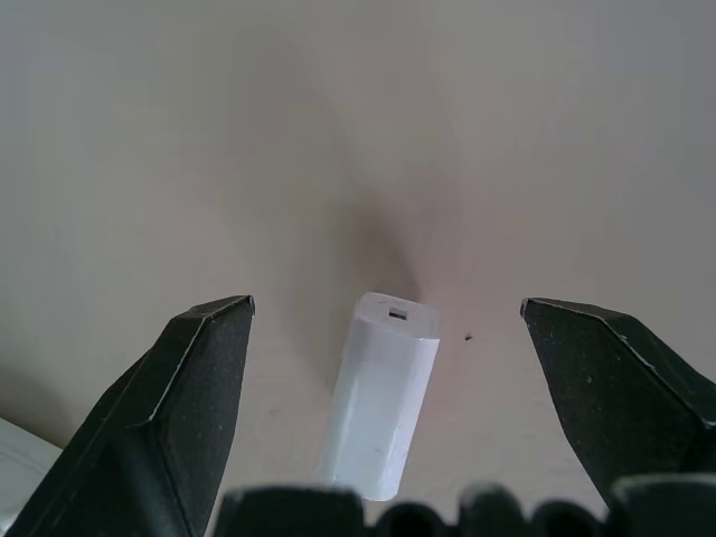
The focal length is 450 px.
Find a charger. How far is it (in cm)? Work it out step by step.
Pixel: (380, 408)
Endpoints: (335, 386), (420, 408)
Size in the image = √((420 - 335)² + (408 - 386)²) = 88 px
Physical size ≈ 2.6 cm
Depth = focal length × physical size / size in the image = 450 × 2.6 / 88 = 13.3 cm
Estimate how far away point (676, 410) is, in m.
0.061
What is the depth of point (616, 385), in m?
0.072
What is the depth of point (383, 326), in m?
0.127
